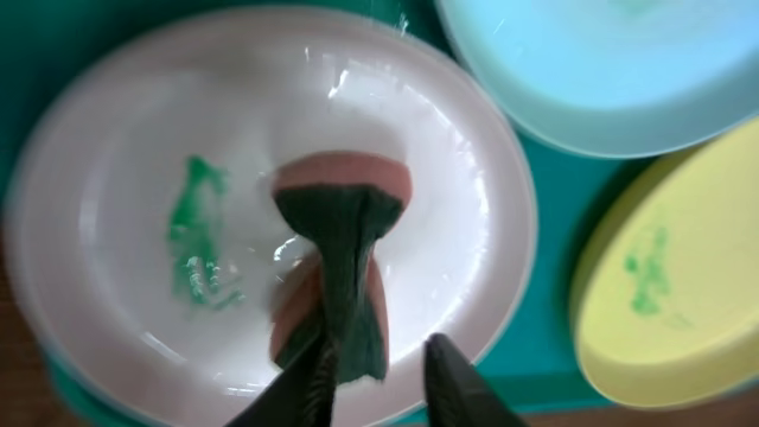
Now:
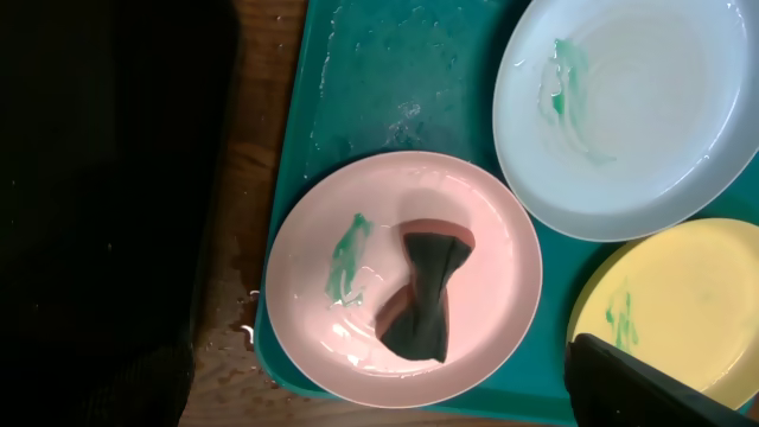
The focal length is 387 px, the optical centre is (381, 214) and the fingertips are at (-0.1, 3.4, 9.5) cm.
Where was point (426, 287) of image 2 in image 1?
[330, 280]
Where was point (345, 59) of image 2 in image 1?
out of view
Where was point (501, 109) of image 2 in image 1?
out of view
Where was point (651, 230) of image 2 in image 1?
[710, 132]
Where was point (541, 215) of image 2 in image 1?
[532, 120]
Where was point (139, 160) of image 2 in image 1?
out of view
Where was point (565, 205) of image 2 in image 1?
[571, 99]
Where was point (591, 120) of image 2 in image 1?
out of view
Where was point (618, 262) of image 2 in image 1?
[649, 194]
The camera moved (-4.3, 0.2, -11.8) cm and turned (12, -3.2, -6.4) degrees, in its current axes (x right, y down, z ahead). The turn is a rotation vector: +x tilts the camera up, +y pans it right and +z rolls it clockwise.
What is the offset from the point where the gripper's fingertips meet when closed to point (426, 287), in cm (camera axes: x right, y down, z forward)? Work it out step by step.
Same point in image 1: (330, 280)
Lens distortion: small
Without the rotation = (330, 280) rotated by (-12, 3.2, 6.4) degrees = (337, 362)
Parallax in x = 337 - 426 = -89 px
Pixels from centre = 337 - 381 = -44 px
Depth = (focal length · move right - pixels from centre · move ahead) / parallax = (387 · (-4.3) - (-44) · (-11.8)) / (-89) = (-1664.1 - 519.2) / (-89) = -2183.3 / (-89) = 24.5 cm
Right of the camera = (x - centre x) · depth / focal length = (426 - 381) · 24.5 / 387 = 2.8 cm
Down from the camera = (y - centre y) · depth / focal length = (287 - 214) · 24.5 / 387 = 4.6 cm
From the fingertips = (right, down, depth) - fingertips = (2.8, 4.6, 24.5) - (-0.1, 3.4, 9.5) = (2.9, 1.2, 15.0) cm
Between the fingers? no
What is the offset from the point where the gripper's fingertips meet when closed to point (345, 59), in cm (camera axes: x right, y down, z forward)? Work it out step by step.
Same point in image 1: out of view, so can't triangulate
Depth by eye ≈ 23.9 cm
Right of the camera = (x - centre x) · depth / focal length = (345 - 381) · 23.9 / 387 = -2.2 cm
Down from the camera = (y - centre y) · depth / focal length = (59 - 214) · 23.9 / 387 = -9.6 cm
From the fingertips = (right, down, depth) - fingertips = (-2.2, -9.6, 23.9) - (-0.1, 3.4, 9.5) = (-2.1, -13.0, 14.4) cm
Between the fingers? no
